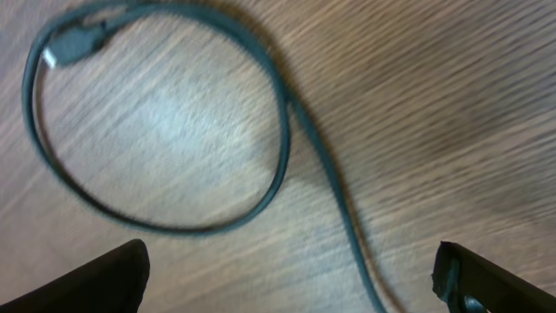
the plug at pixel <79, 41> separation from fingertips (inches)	5.4
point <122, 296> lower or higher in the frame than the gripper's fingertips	lower
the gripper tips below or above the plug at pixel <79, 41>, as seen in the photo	below
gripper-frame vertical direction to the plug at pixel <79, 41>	up
